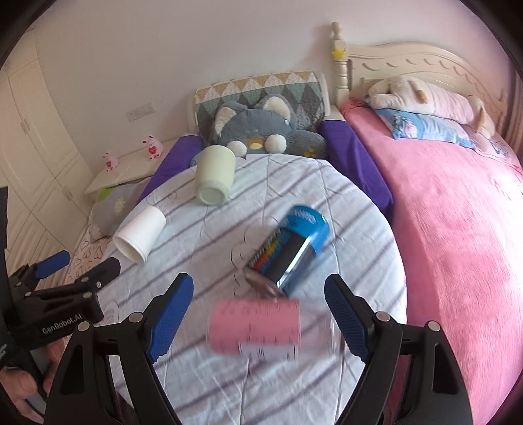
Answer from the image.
Q: To bring the camera into contact with one of the pale green cup near <215, 175> or the pink-sleeved cup near <255, 325>, which needs more travel? Format: JSON
A: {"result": "the pale green cup"}
Q: If a background remover erased everything farther away than the nearer of the pale green cup near <215, 175> and the pink-sleeved cup near <255, 325>, would the pale green cup near <215, 175> survive? Format: JSON
A: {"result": "no"}
